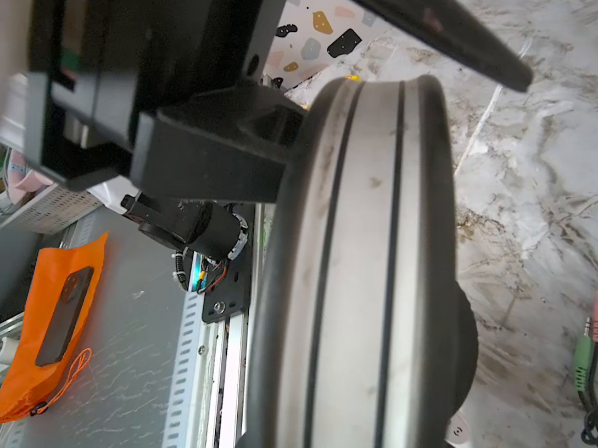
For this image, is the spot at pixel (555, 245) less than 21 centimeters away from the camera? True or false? False.
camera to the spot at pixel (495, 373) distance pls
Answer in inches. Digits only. 10.4
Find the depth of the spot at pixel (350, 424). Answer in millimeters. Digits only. 57
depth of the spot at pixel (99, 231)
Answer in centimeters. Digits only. 78.7
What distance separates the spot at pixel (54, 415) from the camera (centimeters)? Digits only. 59.3
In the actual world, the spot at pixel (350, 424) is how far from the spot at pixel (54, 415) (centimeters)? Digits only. 69.3
